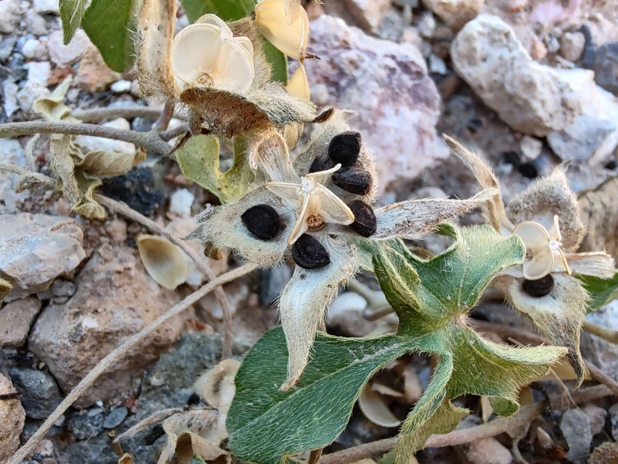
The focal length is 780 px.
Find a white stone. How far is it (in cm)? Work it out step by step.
Position in the image: (517, 78)
Opposite edges: (457, 35), (574, 118)
Apparent span = √((574 − 457)² + (118 − 35)²) = 143 px
Actual span ≈ 2.1 cm
Depth = focal length × actual span ÷ apparent span = 780 × 2.1 ÷ 143 = 11.5 cm
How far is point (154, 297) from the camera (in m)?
0.093
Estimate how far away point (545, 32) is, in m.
0.126
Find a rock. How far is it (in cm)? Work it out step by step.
Position in the image: (379, 95)
Opposite edges: (318, 18), (432, 164)
Apparent span = √((432 − 318)² + (164 − 18)²) = 185 px
Actual span ≈ 2.6 cm
Depth = focal length × actual span ÷ apparent span = 780 × 2.6 ÷ 185 = 11.0 cm
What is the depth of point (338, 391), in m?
0.077
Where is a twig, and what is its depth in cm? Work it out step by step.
Position in the image: (190, 254)
Opposite edges: (97, 194), (231, 353)
Apparent span = √((231 − 97)² + (353 − 194)²) = 208 px
Actual span ≈ 2.5 cm
Depth = focal length × actual span ÷ apparent span = 780 × 2.5 ÷ 208 = 9.4 cm
